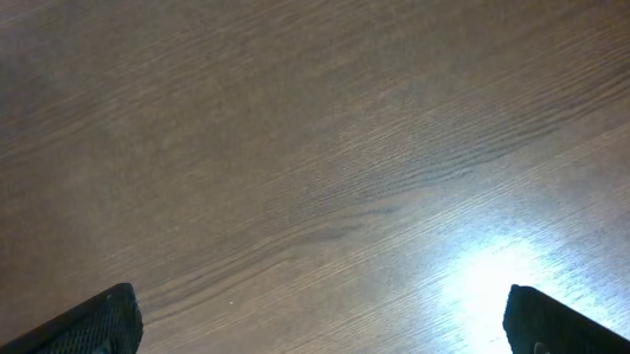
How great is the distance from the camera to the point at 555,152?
34.6 cm

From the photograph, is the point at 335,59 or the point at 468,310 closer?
the point at 335,59

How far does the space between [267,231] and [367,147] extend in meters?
0.114

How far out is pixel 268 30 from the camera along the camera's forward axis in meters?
0.325

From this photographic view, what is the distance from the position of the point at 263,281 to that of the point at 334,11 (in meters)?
0.242

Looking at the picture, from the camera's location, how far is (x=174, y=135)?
12.84 inches

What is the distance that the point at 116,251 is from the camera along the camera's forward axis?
33.0 cm

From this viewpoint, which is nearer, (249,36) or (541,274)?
(249,36)

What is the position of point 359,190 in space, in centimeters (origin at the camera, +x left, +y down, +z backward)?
(-3.9, 1.1, -33.8)

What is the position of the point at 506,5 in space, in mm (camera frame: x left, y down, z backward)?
(-173, -155, -335)

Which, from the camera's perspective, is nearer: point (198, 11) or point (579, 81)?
point (198, 11)

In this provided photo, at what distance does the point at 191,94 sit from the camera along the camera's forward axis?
0.325 meters

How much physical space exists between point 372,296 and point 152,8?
0.311 m

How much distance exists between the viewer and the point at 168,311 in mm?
335

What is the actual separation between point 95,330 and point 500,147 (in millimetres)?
344

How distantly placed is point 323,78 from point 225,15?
0.322ft

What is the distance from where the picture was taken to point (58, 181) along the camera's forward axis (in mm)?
323

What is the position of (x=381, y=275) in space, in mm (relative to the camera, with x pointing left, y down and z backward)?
(-60, 87, -344)

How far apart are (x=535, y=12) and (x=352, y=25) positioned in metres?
0.170

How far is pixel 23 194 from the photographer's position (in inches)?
12.70

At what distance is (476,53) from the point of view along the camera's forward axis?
1.103ft
